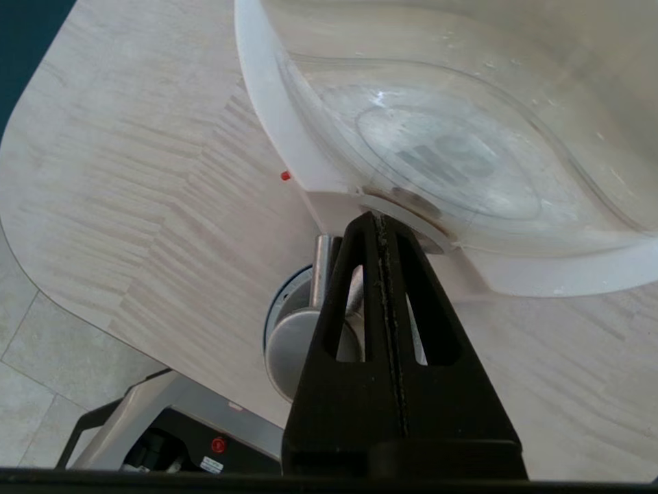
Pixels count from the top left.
Next: the tap at (289, 350) or point (258, 191), which is closer to the camera?
Answer:
The tap at (289, 350).
What's the camera's distance to point (567, 320)?
Answer:
Approx. 35.8 cm.
how far away is point (578, 368) from the camera in this shot
Answer:
Approx. 35.2 cm.
